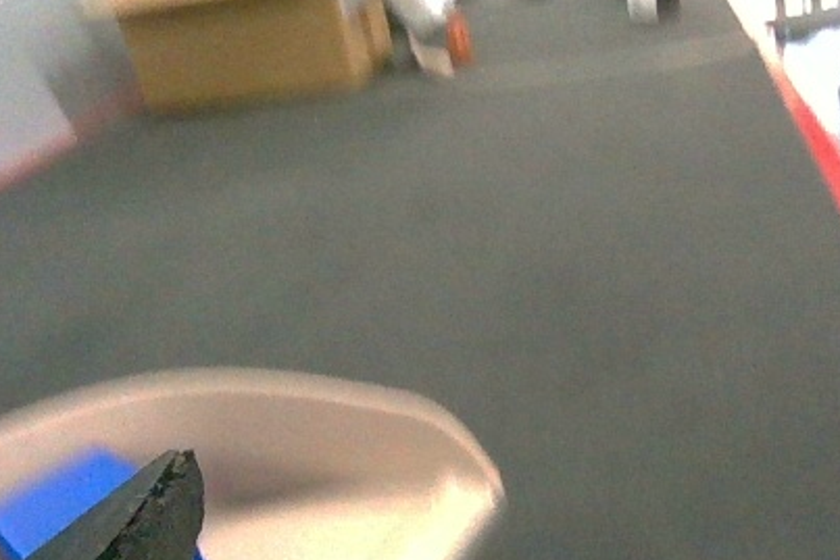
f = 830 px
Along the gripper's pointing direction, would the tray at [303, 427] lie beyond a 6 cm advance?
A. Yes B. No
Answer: A. Yes
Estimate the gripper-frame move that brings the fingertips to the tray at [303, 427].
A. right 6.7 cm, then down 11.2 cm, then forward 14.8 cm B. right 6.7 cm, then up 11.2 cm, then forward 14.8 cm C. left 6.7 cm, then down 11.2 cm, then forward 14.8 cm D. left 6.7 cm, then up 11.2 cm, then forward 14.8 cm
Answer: C. left 6.7 cm, then down 11.2 cm, then forward 14.8 cm
